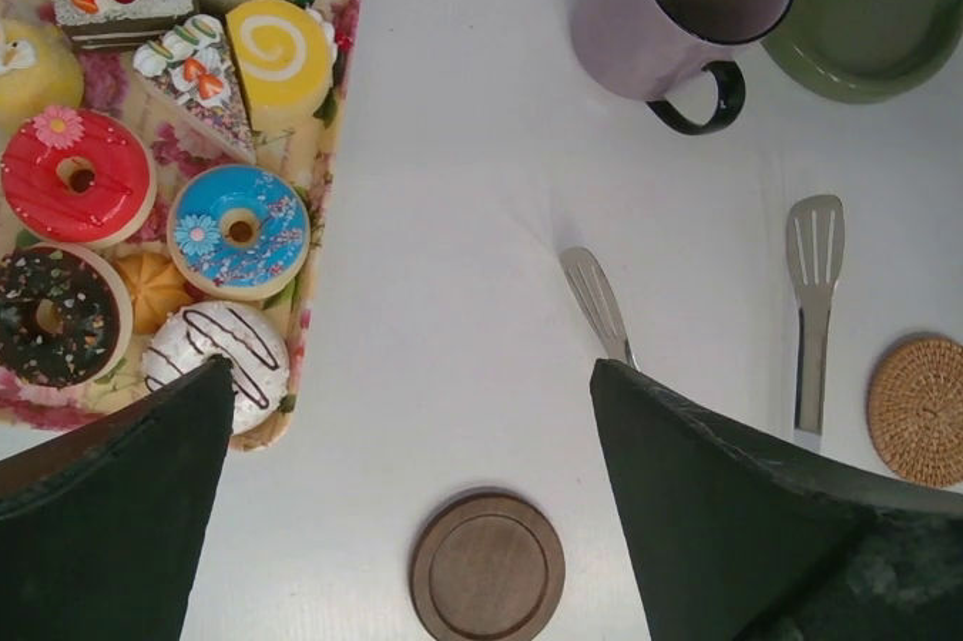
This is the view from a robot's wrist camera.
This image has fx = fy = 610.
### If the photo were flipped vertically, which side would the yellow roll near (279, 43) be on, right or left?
left

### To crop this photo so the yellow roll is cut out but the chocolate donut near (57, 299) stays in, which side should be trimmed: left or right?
right

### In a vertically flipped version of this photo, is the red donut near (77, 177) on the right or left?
left

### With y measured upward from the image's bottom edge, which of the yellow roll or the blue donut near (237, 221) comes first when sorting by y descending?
the yellow roll

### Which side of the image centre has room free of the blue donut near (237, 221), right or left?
right

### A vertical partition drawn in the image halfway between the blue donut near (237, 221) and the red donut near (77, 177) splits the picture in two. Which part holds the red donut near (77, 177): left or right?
left

